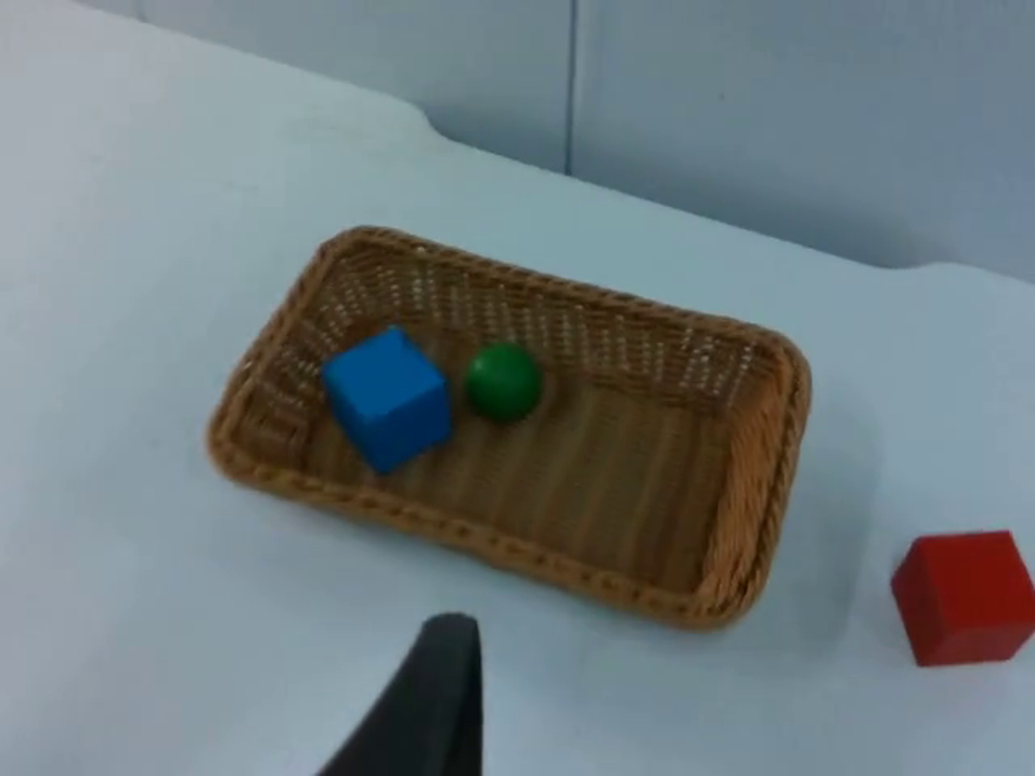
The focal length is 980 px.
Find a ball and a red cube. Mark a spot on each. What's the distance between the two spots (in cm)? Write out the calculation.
Ball: pixel (505, 380), depth ≈ 54.4 cm
Red cube: pixel (967, 598), depth ≈ 46.2 cm
Gap in the image plane ≈ 24.0 cm
Depth gap = 54.4 - 46.2 = 8.2 cm
Total distance = √(gap in the image plane² + depth gap²) = √(24.0² + 8.2²) = 25.4 cm
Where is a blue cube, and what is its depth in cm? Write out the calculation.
Location: (388, 398)
Edge pixels: (359, 343), (421, 453)
Apparent size = √((421 - 359)² + (453 - 343)²) = 126 px
Real size ≈ 7.1 cm
Distance = focal length × real size / apparent size = 980 × 7.1 / 126 = 55.2 cm
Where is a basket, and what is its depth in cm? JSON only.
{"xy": [484, 542], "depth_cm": 46.2}
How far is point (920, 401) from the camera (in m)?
0.595
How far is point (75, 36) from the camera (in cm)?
83.1
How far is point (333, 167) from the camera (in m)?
0.728
